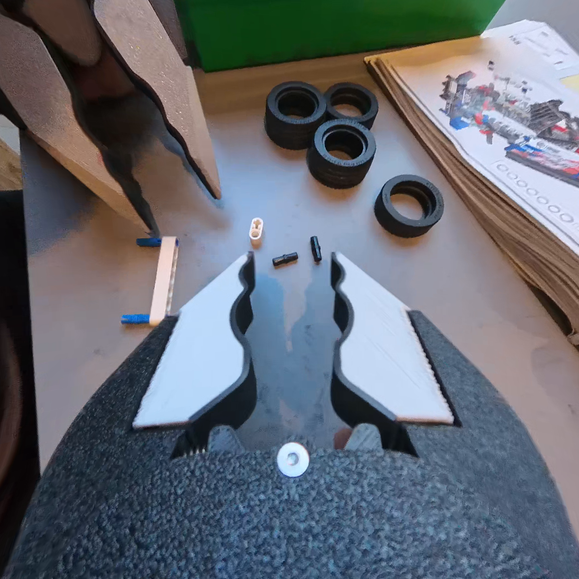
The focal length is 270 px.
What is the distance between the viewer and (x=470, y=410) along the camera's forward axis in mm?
64

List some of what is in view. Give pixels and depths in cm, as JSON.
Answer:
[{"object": "small white connector", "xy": [257, 232], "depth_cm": 17.4}, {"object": "open instruction book", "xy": [534, 155], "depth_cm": 18.5}, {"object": "green bin", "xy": [321, 2], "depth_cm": 19.6}]

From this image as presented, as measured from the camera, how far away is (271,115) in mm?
186

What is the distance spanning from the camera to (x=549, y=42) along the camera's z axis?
9.74 inches

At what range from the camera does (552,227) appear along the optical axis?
15.3 centimetres

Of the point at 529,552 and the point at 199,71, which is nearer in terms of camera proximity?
the point at 529,552

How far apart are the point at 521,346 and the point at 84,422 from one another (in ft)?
0.69

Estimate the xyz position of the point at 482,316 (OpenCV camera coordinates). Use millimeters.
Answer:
(120, 17, 169)

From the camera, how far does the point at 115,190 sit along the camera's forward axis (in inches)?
5.51

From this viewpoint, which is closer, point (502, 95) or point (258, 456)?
point (258, 456)

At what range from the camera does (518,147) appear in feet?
0.62

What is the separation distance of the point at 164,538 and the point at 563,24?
490 millimetres

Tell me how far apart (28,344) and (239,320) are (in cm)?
24.6

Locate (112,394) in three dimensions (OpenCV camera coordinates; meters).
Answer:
(-0.043, 0.026, 0.069)

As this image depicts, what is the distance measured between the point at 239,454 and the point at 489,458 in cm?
5.0

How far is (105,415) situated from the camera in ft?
0.21

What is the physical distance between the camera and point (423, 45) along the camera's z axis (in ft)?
0.76

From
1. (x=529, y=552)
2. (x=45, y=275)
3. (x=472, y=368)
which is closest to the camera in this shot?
(x=529, y=552)
